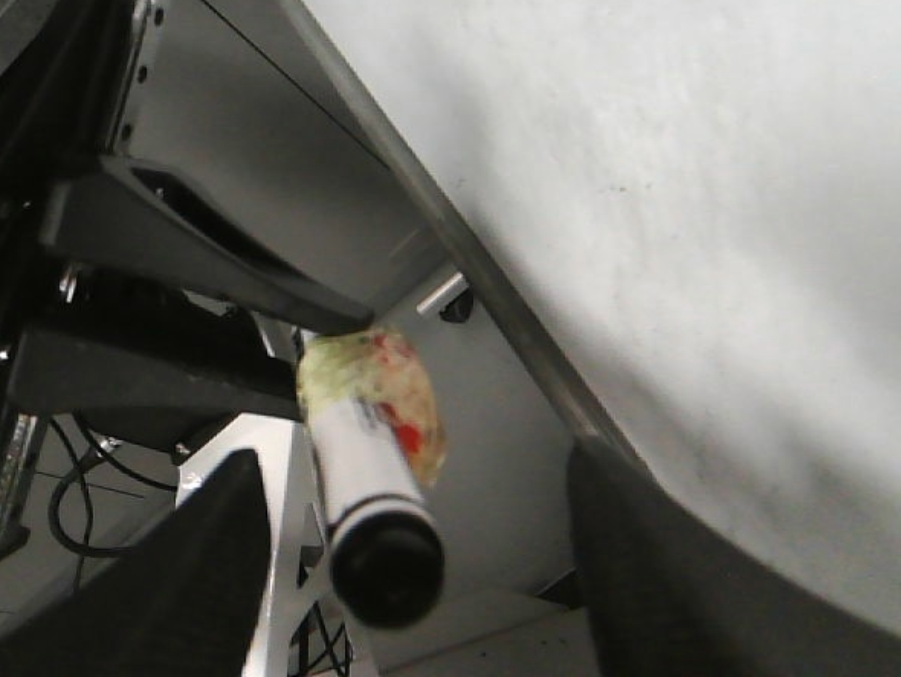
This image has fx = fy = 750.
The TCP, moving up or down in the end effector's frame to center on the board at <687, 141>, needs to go 4.1 centimetres up.
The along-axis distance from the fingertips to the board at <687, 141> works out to 8.5 centimetres.
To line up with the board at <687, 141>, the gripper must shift right.
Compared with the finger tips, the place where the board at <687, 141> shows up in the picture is higher.
